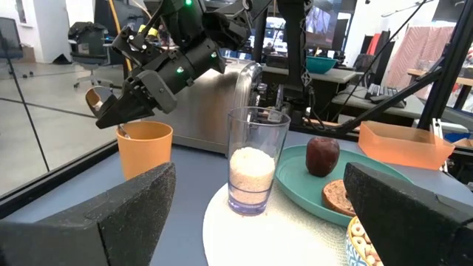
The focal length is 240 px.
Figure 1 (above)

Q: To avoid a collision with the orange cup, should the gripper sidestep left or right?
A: right
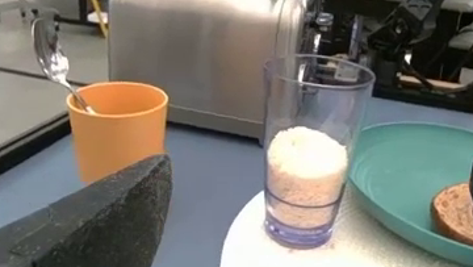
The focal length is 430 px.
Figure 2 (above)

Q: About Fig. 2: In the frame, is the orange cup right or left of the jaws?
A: left
